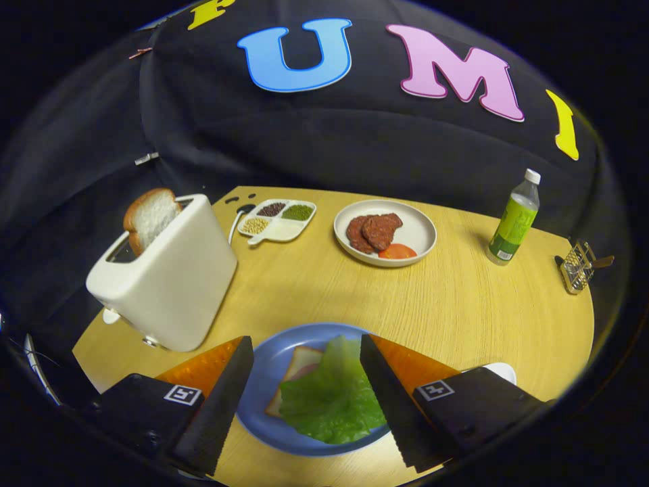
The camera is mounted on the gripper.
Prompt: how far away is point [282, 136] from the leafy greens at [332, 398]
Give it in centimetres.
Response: About 68.0 cm.

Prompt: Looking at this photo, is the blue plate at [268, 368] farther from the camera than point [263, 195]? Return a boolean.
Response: False

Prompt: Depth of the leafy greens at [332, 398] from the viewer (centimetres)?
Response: About 17.4 cm.

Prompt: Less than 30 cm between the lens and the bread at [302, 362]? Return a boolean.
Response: True

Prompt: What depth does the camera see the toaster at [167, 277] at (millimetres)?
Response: About 202 mm.

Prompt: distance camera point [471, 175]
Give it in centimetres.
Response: About 48.0 cm.

